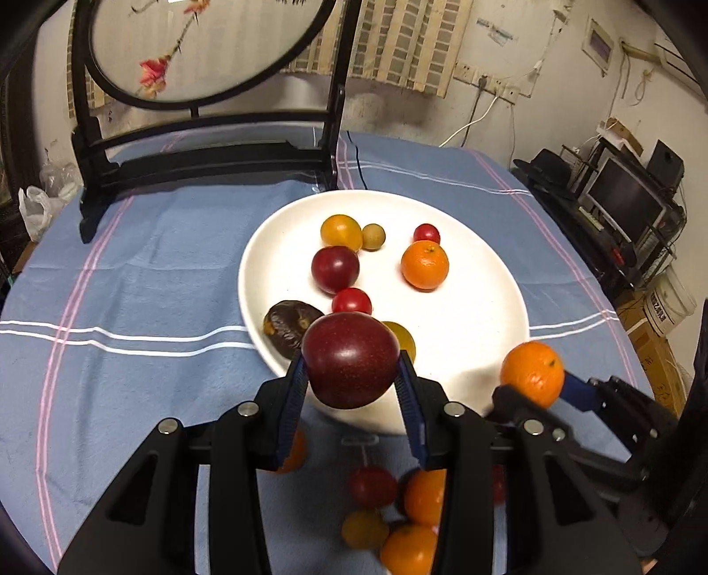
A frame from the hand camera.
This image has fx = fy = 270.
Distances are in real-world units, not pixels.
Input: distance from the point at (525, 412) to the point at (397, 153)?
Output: The distance is about 49.3 cm.
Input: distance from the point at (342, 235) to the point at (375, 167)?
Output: The distance is about 23.8 cm.
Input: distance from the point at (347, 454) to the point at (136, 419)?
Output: The distance is about 15.4 cm.
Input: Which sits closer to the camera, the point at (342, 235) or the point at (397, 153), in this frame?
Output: That's the point at (342, 235).
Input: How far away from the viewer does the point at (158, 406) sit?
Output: About 14.6 cm from the camera.
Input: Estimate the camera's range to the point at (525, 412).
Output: I'd say 11.0 cm.
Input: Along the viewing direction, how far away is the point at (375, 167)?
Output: Maybe 41.7 cm.
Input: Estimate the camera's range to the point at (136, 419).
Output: 13.4 cm.
